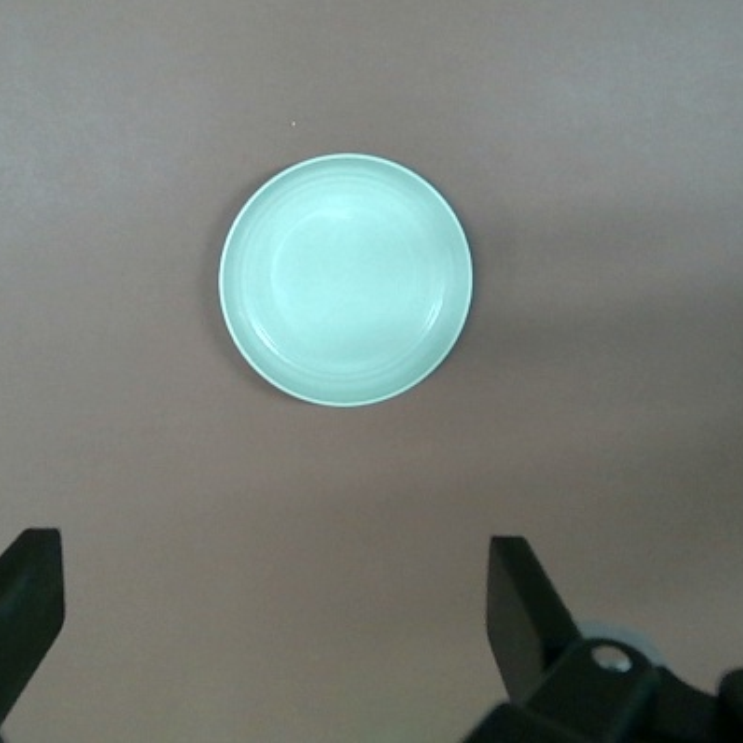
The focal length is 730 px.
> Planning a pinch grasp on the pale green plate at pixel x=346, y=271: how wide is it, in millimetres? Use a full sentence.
The width across the pale green plate at pixel x=346, y=271 works out to 178 mm.
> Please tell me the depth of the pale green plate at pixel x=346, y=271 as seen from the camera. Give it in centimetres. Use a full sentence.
The z-distance from the camera to the pale green plate at pixel x=346, y=271 is 53.0 cm.
